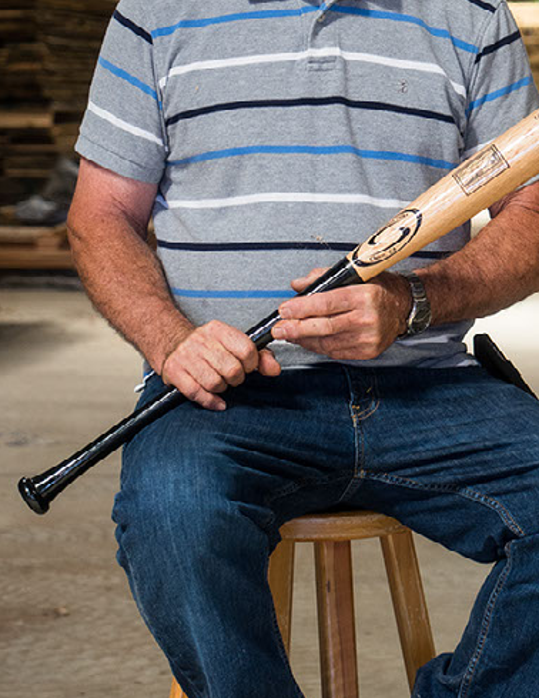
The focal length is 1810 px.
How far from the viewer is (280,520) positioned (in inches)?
97.4

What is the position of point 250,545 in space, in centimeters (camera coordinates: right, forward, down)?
(-2, 233, 25)

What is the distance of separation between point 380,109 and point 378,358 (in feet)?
1.20

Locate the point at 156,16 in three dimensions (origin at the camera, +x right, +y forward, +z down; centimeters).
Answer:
(-17, 272, -49)

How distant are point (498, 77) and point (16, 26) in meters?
10.4

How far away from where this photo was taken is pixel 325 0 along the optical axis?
8.86 ft

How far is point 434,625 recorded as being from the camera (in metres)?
4.35

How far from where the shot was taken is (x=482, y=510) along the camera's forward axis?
247cm

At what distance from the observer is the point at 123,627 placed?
14.3 feet

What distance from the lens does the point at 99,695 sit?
3.85 metres

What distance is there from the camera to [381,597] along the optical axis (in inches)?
179

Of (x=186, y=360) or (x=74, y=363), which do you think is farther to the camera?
(x=74, y=363)

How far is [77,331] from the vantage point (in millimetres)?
9206

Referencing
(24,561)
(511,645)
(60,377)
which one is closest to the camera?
(511,645)

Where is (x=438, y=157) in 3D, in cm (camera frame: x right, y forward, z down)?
(25, 267, -28)

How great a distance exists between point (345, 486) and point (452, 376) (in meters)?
0.25

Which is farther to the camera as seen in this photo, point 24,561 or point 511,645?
point 24,561

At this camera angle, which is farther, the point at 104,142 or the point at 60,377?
the point at 60,377

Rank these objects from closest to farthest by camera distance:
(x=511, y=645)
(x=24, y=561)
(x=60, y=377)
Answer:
(x=511, y=645) → (x=24, y=561) → (x=60, y=377)

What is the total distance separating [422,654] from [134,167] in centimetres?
86

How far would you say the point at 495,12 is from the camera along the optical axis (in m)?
2.77

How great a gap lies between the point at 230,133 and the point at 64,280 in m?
8.46

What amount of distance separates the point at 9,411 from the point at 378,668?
333 cm
